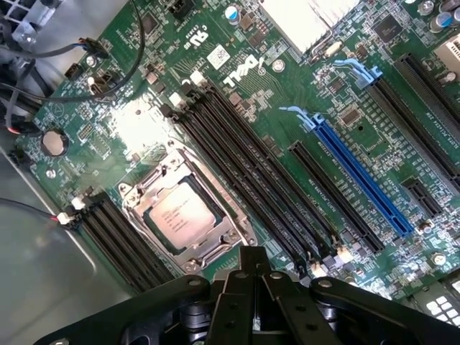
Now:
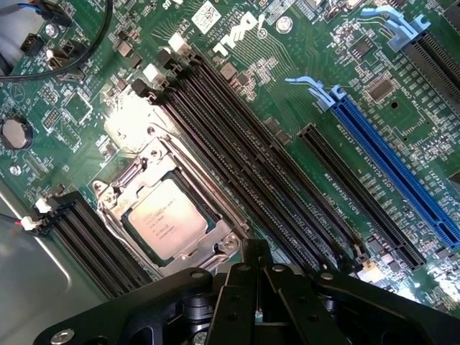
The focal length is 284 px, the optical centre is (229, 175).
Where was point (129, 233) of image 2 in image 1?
[149, 227]
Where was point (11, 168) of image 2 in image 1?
[47, 172]
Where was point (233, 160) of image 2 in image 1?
[238, 168]
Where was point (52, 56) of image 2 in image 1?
[93, 82]
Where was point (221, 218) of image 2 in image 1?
[226, 215]
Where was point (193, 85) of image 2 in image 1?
[207, 109]
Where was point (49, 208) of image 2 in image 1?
[83, 206]
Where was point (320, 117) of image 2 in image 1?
[306, 136]
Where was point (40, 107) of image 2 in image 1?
[77, 122]
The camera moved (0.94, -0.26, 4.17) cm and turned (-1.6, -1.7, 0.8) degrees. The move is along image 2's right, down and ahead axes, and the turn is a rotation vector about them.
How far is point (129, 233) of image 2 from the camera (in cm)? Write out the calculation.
Match in image 1: (149, 227)
Lens distortion: small
Corrected for the turn = (149, 227) rotated by (1.6, 1.7, -0.8) degrees = (159, 220)
Shift in x = 159 - 129 = 30 px
Pixels from centre = 159 - 229 = -70 px
Depth = (focal length * move right - pixels from centre * move ahead) / shift = (284 * 0.94 - (-70) * 4.17) / 30 = (266.96 - (-291.9)) / 30 = 558.86 / 30 = 18.6 cm
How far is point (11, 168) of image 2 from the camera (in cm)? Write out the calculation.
Match in image 1: (47, 172)
Lens distortion: small
Corrected for the turn = (47, 172) rotated by (1.6, 1.7, -0.8) degrees = (58, 167)
Shift in x = 58 - 11 = 47 px
Pixels from centre = 58 - 229 = -171 px
Depth = (focal length * move right - pixels from centre * move ahead) / shift = (284 * 0.94 - (-171) * 4.17) / 47 = (266.96 - (-713.07)) / 47 = 980.03 / 47 = 20.9 cm
